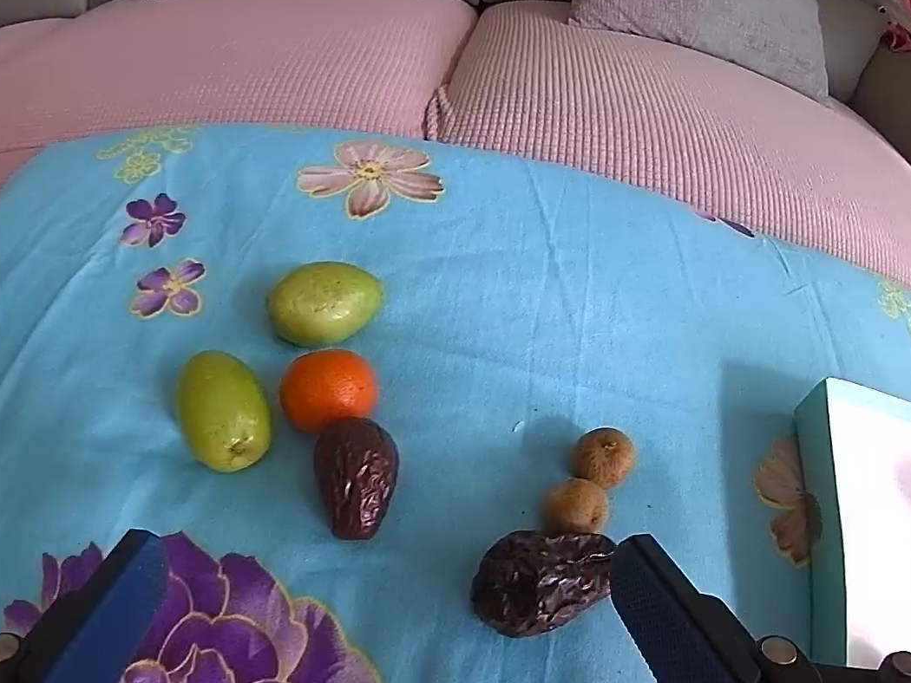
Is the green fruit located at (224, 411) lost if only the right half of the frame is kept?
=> yes
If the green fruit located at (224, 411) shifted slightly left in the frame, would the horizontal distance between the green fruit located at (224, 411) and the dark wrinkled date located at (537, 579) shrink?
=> no
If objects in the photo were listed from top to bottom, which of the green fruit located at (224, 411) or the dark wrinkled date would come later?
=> the dark wrinkled date
